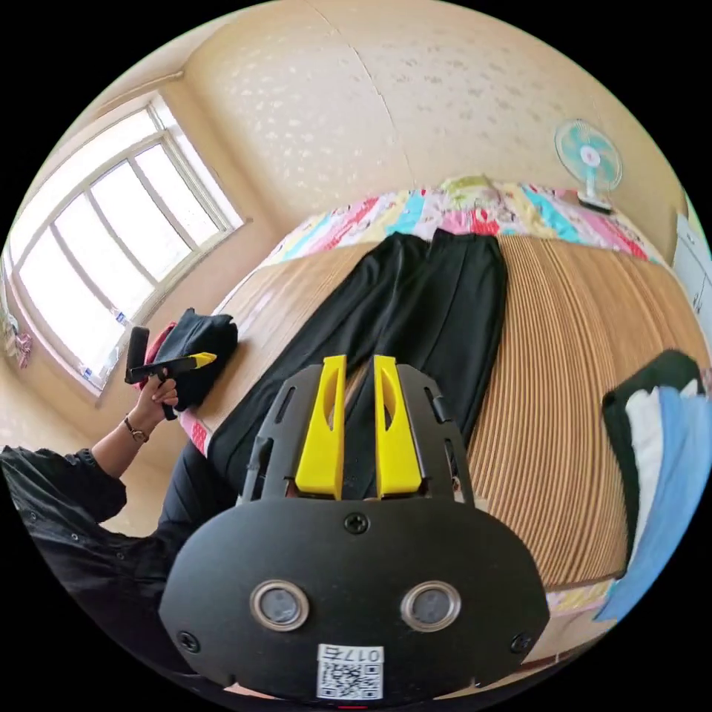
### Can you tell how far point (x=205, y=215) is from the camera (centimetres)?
136.3cm

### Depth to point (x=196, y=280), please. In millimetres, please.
1366mm

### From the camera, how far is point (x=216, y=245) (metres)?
1.417m

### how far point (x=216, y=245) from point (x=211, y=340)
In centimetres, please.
149.8cm

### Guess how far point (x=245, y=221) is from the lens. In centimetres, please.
154.1cm

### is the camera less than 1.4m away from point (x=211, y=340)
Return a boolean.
true

